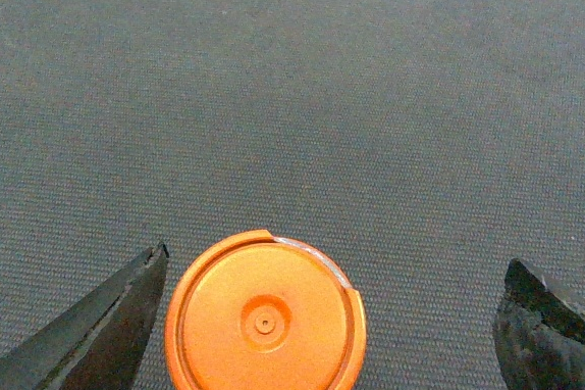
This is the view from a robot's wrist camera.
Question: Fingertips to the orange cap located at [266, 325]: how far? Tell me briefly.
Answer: The distance from the fingertips to the orange cap located at [266, 325] is 20 mm.

